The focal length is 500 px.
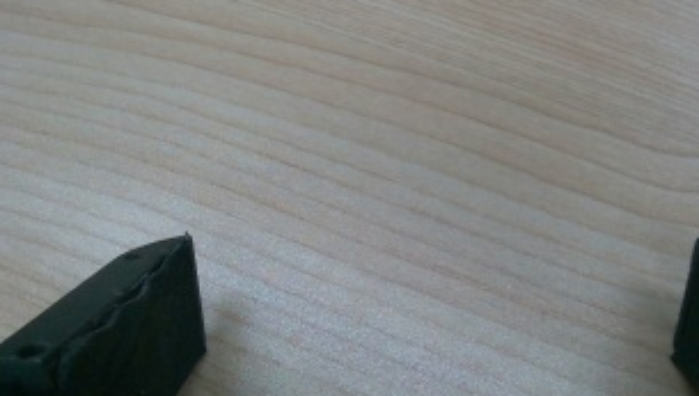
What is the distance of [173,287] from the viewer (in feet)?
0.254

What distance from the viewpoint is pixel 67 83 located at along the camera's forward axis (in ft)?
0.448

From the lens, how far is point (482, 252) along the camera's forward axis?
0.102 meters

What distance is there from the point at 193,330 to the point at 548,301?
2.64 inches

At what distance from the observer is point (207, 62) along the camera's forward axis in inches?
5.36

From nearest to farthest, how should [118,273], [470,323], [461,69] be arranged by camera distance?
[118,273]
[470,323]
[461,69]

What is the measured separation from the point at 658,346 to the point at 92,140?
0.133m

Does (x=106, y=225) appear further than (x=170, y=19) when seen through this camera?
No

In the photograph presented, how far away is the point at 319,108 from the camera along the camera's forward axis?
0.125 metres

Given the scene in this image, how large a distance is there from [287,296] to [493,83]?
0.239ft

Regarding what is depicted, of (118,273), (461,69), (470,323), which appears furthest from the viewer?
(461,69)

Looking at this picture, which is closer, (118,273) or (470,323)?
(118,273)

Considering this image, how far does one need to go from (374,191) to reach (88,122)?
7.4 cm

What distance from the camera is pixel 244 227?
11.1 centimetres

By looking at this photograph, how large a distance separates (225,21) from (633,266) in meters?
0.121

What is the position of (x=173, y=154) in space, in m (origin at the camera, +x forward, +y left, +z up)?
(0.122, 0.041, 0.010)

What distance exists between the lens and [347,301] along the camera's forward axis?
0.100 m

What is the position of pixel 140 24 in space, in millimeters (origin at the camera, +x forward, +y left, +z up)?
(146, 57, 48)

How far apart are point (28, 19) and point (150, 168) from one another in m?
0.068

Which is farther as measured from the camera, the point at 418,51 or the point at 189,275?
the point at 418,51

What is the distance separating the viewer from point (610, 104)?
11.8cm

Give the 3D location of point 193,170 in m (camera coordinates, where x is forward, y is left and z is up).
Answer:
(0.119, 0.036, 0.006)

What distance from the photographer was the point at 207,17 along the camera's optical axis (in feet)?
0.476
